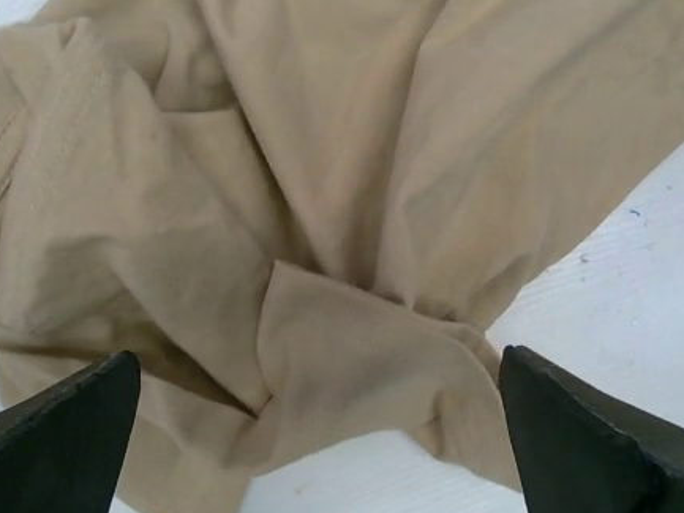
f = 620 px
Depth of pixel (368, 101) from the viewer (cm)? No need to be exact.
It's about 25 cm away.
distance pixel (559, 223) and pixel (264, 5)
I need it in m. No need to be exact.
It comes to 0.15 m.
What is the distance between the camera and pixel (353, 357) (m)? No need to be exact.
Roughly 0.23 m from the viewpoint.
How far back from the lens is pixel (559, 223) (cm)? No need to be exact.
Somewhere near 27 cm.
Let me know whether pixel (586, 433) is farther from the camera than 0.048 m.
Yes.
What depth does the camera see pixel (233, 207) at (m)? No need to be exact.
That's 0.23 m.
